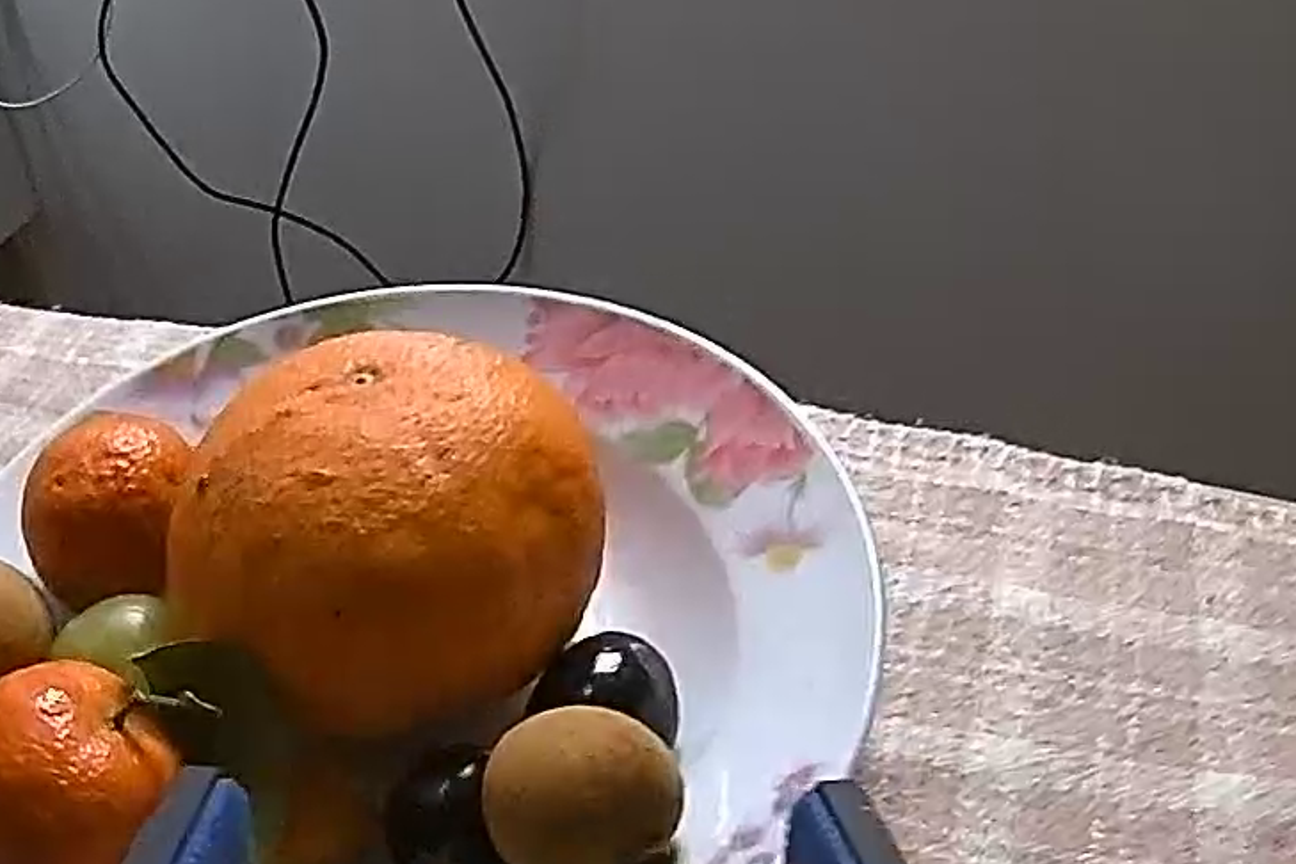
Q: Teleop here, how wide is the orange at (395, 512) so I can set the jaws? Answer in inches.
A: 2.6
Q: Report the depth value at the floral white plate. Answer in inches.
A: 7.6
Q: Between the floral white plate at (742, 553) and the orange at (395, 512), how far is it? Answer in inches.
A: 2.8
